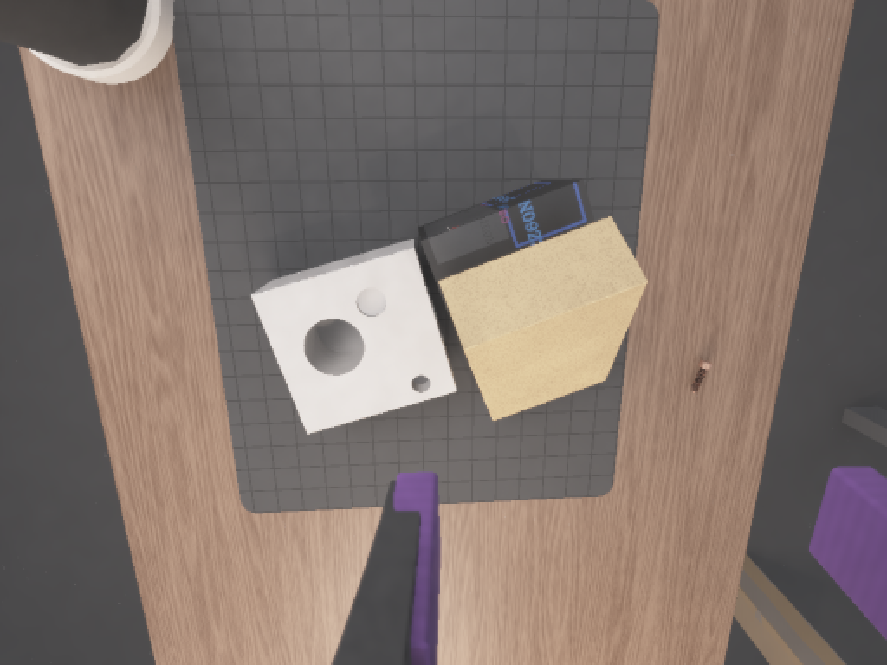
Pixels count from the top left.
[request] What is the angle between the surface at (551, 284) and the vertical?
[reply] approx. 49 degrees
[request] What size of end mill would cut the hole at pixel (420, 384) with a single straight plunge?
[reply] approx. 13 millimeters
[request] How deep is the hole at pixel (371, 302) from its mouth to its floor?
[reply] approx. 4 millimeters
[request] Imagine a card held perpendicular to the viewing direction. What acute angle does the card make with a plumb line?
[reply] approx. 73 degrees
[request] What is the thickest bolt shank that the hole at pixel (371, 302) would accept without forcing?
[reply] approx. 19 millimeters
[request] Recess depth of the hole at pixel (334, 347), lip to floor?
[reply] approx. 46 millimeters
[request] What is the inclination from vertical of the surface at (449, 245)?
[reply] approx. 90 degrees
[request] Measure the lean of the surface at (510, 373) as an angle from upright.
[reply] approx. 41 degrees
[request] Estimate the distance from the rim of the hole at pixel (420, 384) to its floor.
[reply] approx. 14 millimeters
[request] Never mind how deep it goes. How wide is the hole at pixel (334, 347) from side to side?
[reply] approx. 38 millimeters
